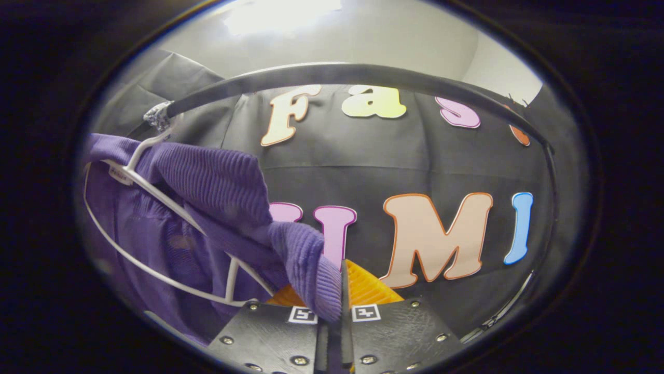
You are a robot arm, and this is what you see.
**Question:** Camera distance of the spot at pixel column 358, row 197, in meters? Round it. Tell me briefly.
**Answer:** Depth: 0.46 m.

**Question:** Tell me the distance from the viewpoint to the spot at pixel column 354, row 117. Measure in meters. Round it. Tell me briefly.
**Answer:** Somewhere near 0.52 m.

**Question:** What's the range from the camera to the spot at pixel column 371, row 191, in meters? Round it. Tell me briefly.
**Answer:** Roughly 0.45 m from the viewpoint.

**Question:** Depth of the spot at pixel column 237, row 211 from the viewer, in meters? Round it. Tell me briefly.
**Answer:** I'd estimate 0.10 m.

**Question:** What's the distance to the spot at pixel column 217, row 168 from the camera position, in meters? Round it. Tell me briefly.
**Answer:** Looks like 0.09 m.

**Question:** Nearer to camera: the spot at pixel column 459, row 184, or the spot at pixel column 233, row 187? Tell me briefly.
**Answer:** That's the spot at pixel column 233, row 187.

